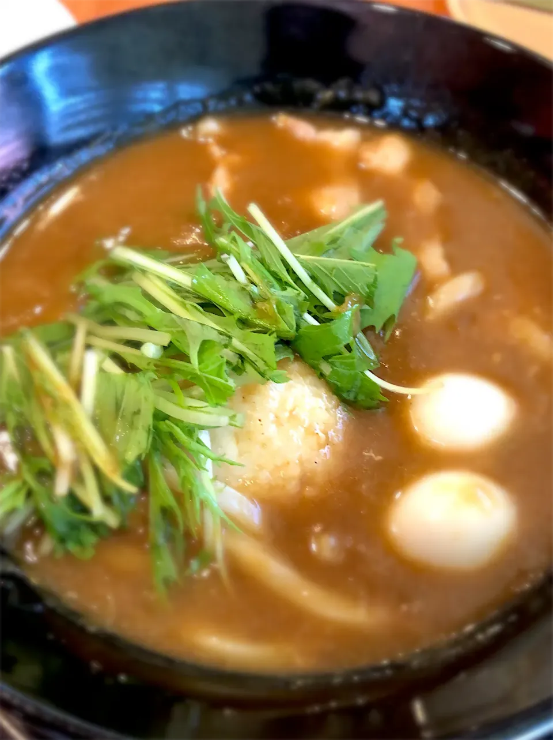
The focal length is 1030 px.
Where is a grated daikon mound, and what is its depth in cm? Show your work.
Position in the image: (281, 436)
Endpoints: (236, 488), (326, 386)
Apparent span = sqrt((326 - 236)**2 + (488 - 386)**2) = 136 px
True span ~ 3.3 cm
Distance from the camera = focal length * true span / apparent span = 1030 * 3.3 / 136 = 25.0 cm
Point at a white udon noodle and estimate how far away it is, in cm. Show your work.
Position in the image: (299, 585)
Endpoints: (224, 543), (381, 624)
Apparent span = sqrt((381 - 224)**2 + (624 - 543)**2) = 177 px
True span ~ 4.1 cm
Distance from the camera = focal length * true span / apparent span = 1030 * 4.1 / 177 = 23.9 cm
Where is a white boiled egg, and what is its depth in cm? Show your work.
Position in the image: (453, 519)
Endpoints: (387, 527), (516, 515)
Apparent span = sqrt((516 - 387)**2 + (527 - 515)**2) = 130 px
True span ~ 3.0 cm
Distance from the camera = focal length * true span / apparent span = 1030 * 3.0 / 130 = 23.8 cm
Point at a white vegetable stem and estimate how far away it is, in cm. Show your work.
Position in the image: (290, 256)
Endpoints: (249, 205), (332, 310)
Apparent span = sqrt((332 - 249)**2 + (310 - 205)**2) = 134 px
True span ~ 3.4 cm
Distance from the camera = focal length * true span / apparent span = 1030 * 3.4 / 134 = 26.1 cm
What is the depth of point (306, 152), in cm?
32.3
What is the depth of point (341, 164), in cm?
31.9
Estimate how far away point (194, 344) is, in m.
0.240
